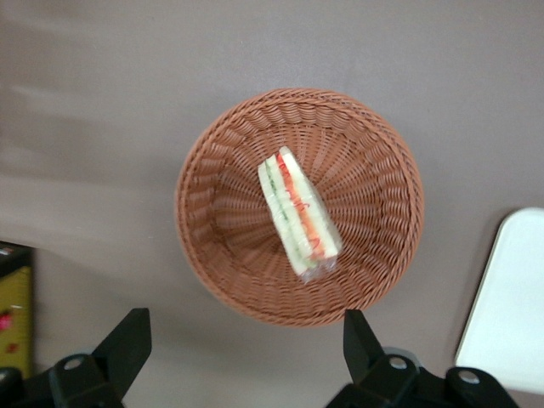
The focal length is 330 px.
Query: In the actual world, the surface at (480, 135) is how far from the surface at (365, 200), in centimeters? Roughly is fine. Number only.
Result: 16
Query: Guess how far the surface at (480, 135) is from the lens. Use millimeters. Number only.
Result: 409
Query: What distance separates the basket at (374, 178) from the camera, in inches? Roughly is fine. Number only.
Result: 16
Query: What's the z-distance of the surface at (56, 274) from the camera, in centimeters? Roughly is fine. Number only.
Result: 49
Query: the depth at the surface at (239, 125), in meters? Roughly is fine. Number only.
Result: 0.38
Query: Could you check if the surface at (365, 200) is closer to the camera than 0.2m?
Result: Nope.
